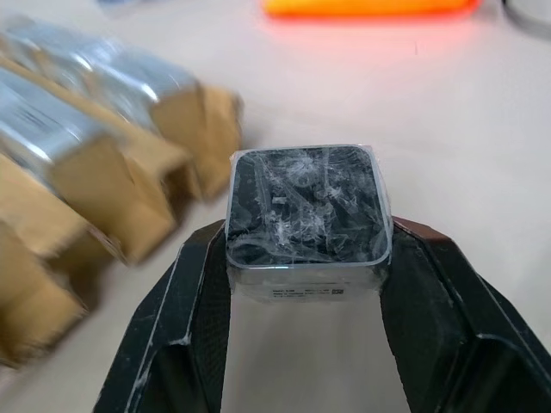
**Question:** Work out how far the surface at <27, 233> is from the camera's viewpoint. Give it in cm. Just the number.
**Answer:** 11.5

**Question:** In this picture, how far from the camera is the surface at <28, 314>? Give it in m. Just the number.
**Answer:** 0.112

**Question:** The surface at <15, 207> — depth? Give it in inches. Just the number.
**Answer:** 4.9

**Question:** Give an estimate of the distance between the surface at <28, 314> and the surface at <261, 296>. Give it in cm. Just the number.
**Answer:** 8.2

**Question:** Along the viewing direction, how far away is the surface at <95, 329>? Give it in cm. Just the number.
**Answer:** 12.4

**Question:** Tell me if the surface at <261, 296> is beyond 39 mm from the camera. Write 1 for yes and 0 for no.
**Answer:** 1

